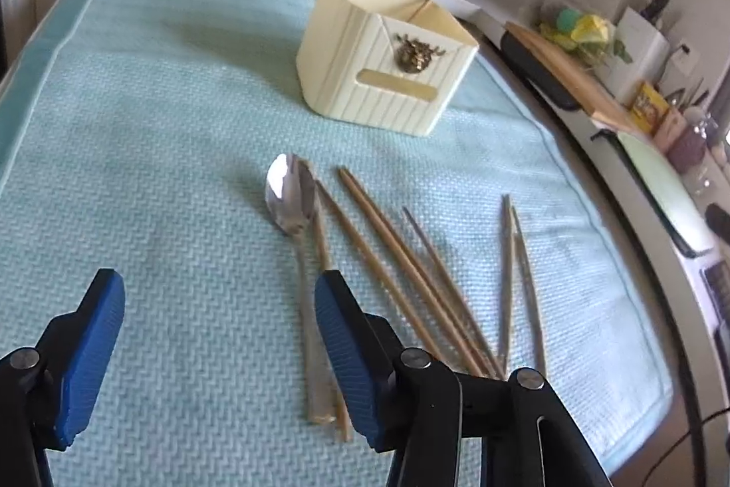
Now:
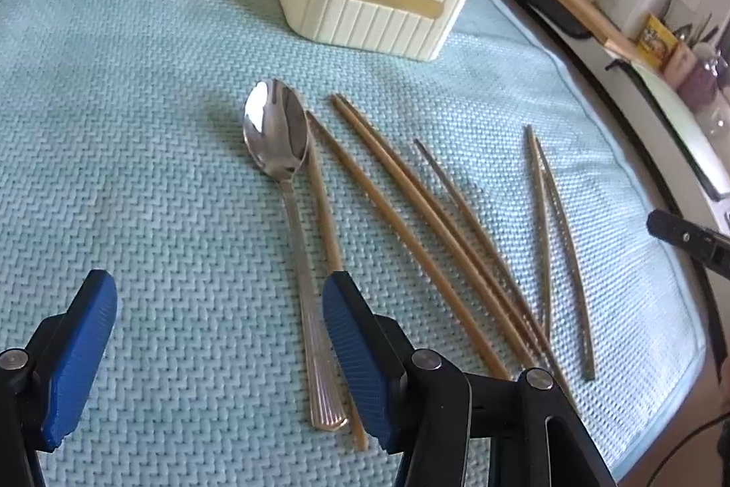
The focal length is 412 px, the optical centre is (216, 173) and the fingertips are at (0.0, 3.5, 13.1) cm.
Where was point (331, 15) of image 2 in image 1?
[342, 97]
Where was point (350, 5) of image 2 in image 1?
[358, 89]
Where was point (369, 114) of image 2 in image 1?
[367, 183]
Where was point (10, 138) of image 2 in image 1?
[75, 182]
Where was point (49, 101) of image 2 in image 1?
[106, 154]
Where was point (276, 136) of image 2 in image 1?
[291, 200]
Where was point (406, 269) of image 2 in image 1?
[387, 309]
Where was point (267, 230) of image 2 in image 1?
[281, 273]
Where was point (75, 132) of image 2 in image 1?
[130, 182]
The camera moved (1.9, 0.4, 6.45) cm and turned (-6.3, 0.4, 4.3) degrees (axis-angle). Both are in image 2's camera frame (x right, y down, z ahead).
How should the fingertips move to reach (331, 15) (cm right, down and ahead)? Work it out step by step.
In image 1: (342, 97)
Lens distortion: too large to triangulate
Depth by eye ≈ 31.4 cm
Right of the camera ≈ 9.5 cm
Down from the camera ≈ -13.0 cm
From the fingertips = (right, down, depth) − fingertips = (9.5, -13.0, 31.4) − (0.0, 3.5, 13.1) = (9.5, -16.5, 18.3) cm
If I closed now, would that point be between the fingertips? no
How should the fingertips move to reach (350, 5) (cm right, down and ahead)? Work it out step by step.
In image 1: (358, 89)
Lens distortion: too large to triangulate
Depth by eye ≈ 30.6 cm
Right of the camera ≈ 11.0 cm
Down from the camera ≈ -13.8 cm
From the fingertips = (right, down, depth) − fingertips = (11.0, -13.8, 30.6) − (0.0, 3.5, 13.1) = (11.0, -17.3, 17.5) cm
If I closed now, would that point be between the fingertips? no
